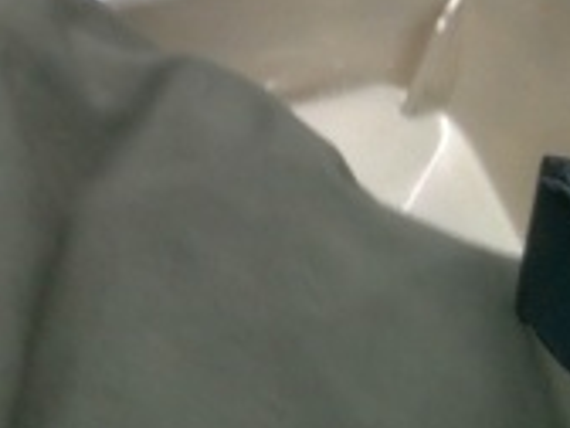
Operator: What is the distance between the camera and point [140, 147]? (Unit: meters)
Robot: 0.105 meters.
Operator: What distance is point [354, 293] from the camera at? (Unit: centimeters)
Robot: 10.0 centimeters.
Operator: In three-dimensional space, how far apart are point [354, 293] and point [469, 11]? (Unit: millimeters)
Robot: 101 millimeters.
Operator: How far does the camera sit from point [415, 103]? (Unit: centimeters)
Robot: 20.2 centimeters.
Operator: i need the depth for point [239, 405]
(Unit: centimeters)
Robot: 9.1 centimeters.
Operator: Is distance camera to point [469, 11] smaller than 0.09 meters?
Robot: No.
